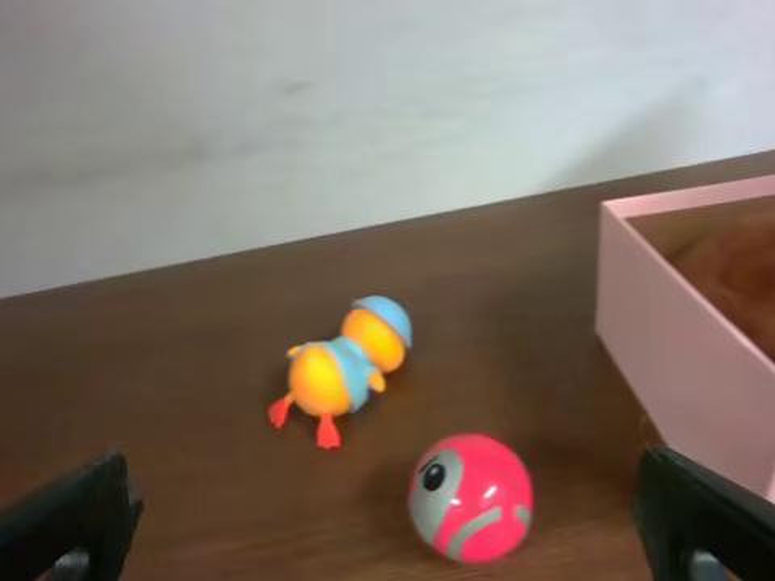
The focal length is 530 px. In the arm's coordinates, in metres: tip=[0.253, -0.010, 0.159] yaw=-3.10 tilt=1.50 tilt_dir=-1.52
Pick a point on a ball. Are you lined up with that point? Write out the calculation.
Ball: at (472, 481)
Going straight down, the gripper lands: below the picture
Offset right in the picture ≈ 0.019 m
Offset up in the picture ≈ 0.089 m
Picture right, in the arm's axes = (cos(yaw), sin(yaw)) = (cos(-3.10), sin(-3.10)) = (-0.999, -0.042)
Picture up, in the arm's axes = (-sin(yaw), cos(yaw)) = (0.042, -0.999)
Move = offset right × picture right + offset up × picture up = 0.019 × (-0.999, -0.042) + 0.089 × (0.042, -0.999) = (-0.015, -0.090) m
Target = tip + move = (0.253, -0.010) + (-0.015, -0.090) = (0.238, -0.100) m
Length of the move = √((-0.015)² + (-0.090)²) = 0.091 m
Lined up (within 0.02 m)? 0.091 ≥ 0.02, so no
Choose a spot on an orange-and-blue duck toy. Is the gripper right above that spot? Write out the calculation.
Orange-and-blue duck toy: at (339, 365)
Going straight down, the gripper lands: below the picture
Offset right in the picture ≈ -0.052 m
Offset up in the picture ≈ 0.201 m
Picture right, in the arm's axes = (cos(yaw), sin(yaw)) = (cos(-3.10), sin(-3.10)) = (-0.999, -0.042)
Picture up, in the arm's axes = (-sin(yaw), cos(yaw)) = (0.042, -0.999)
Move = offset right × picture right + offset up × picture up = -0.052 × (-0.999, -0.042) + 0.201 × (0.042, -0.999) = (0.060, -0.199) m
Target = tip + move = (0.253, -0.010) + (0.060, -0.199) = (0.313, -0.209) m
Length of the move = √(0.060² + (-0.199)²) = 0.208 m
Lined up (within 0.02 m)? 0.208 ≥ 0.02, so no
